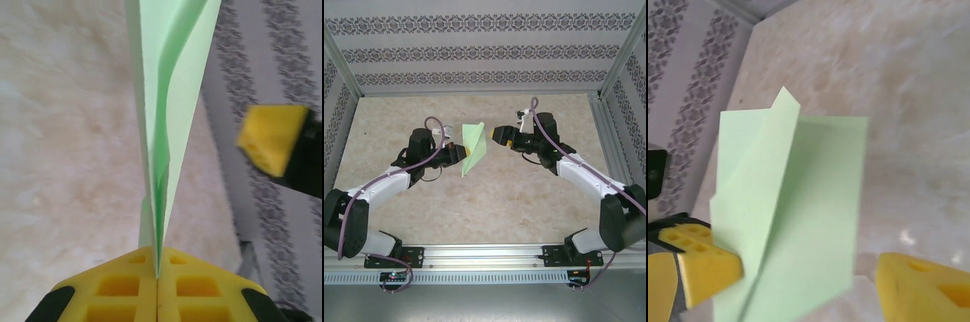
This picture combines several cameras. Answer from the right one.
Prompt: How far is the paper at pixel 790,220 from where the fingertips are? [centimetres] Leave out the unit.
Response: 6.8

